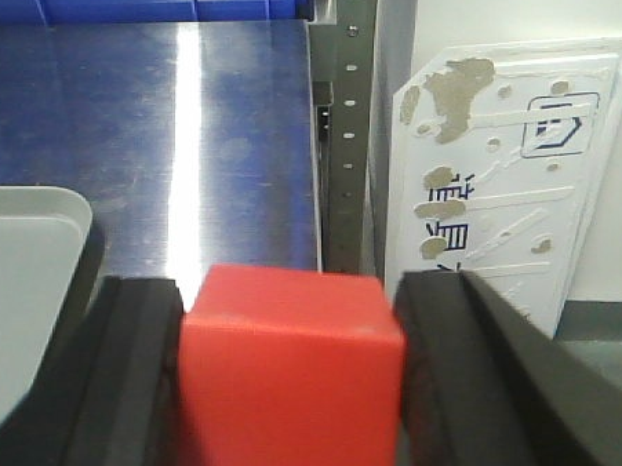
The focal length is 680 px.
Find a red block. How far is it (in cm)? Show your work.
Location: (288, 359)
Opposite edges: (179, 376), (401, 383)
Span in pixels = √((401 − 179)² + (383 − 376)²) = 222 px
Real span ≈ 3.1 cm
Depth = focal length × real span ÷ span in pixels = 680 × 3.1 ÷ 222 = 9.5 cm
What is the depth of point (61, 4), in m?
0.615
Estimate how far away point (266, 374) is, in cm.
9.6
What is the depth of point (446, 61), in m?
0.868
